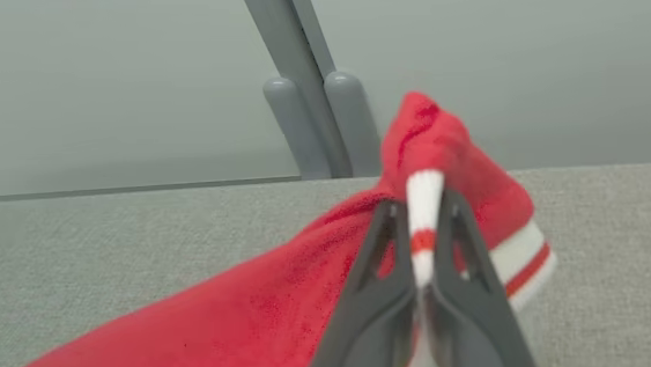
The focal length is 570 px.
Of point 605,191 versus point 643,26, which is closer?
point 605,191

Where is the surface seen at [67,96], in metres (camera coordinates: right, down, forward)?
(-0.299, -0.103, 0.728)

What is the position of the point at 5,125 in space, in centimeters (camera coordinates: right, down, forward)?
(-40.2, -7.4, 79.7)

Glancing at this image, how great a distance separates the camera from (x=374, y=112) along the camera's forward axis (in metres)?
0.643

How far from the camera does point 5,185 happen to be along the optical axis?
2.956ft

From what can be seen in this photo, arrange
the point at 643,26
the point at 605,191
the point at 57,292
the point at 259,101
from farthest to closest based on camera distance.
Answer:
the point at 259,101 → the point at 643,26 → the point at 57,292 → the point at 605,191

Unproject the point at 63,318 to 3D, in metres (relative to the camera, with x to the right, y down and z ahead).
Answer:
(-0.135, 0.071, 0.325)

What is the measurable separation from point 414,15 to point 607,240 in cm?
34.3

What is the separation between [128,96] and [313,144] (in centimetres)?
22.0

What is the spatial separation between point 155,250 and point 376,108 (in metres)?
0.350

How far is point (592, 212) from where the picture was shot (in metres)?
0.273

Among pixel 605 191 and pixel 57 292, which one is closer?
pixel 605 191

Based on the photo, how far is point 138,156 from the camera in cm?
78.6

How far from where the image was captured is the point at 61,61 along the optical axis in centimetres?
68.5

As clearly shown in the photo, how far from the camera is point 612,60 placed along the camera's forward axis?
514 mm

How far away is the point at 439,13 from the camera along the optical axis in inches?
20.75

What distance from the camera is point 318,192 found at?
358 millimetres

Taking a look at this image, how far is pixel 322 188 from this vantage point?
36.3 centimetres

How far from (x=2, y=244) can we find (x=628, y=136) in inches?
22.52

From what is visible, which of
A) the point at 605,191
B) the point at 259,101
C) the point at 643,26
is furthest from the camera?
the point at 259,101

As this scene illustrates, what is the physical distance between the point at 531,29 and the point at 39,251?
43.3 cm

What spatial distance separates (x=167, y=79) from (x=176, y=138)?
9.6 cm
